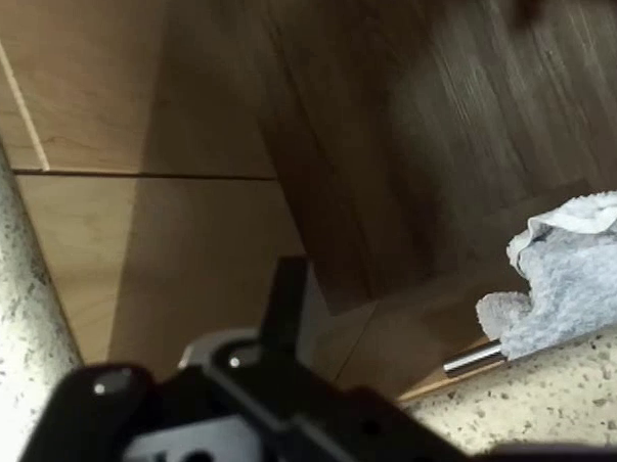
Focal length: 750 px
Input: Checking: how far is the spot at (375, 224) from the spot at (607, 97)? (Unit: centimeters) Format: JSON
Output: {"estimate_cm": 41.0}
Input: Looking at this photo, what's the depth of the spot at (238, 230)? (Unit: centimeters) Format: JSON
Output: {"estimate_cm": 82.3}
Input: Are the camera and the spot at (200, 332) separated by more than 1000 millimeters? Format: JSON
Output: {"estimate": false}
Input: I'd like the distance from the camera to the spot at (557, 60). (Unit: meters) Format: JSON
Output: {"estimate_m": 1.126}
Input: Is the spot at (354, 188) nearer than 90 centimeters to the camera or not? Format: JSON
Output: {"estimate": false}
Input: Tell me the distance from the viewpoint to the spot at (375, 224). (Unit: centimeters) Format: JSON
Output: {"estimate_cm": 118.6}
